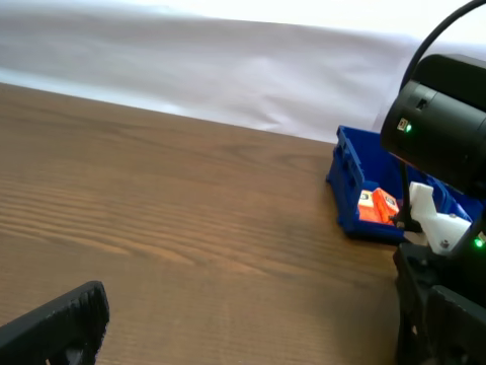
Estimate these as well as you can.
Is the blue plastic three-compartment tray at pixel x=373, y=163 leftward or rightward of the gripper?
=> right
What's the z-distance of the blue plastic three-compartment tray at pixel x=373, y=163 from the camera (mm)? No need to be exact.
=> 504 millimetres
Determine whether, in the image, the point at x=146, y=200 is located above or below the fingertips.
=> above
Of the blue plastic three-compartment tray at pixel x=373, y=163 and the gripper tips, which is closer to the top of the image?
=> the blue plastic three-compartment tray at pixel x=373, y=163
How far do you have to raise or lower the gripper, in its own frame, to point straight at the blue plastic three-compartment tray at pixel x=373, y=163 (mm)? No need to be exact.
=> 125 millimetres down
